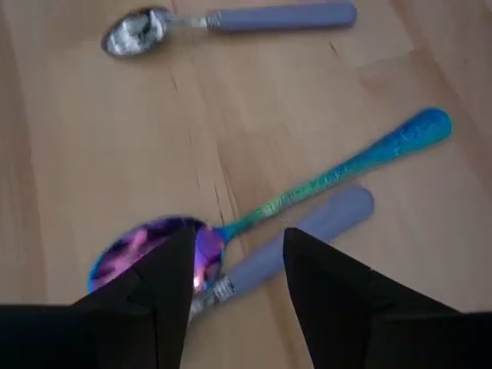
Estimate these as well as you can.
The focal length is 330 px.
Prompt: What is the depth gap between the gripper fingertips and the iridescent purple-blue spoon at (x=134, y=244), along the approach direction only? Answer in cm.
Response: 3.9 cm

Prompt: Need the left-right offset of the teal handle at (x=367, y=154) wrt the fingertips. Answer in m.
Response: 0.074 m to the right

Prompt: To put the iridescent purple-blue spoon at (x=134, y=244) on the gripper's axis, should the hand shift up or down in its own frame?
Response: down

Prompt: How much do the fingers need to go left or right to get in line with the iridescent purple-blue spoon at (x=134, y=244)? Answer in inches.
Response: 1.9 in to the left

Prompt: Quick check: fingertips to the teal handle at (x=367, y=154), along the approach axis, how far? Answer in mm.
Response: 82 mm

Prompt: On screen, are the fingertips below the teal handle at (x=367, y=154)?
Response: yes

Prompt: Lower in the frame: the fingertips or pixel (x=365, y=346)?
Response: pixel (x=365, y=346)

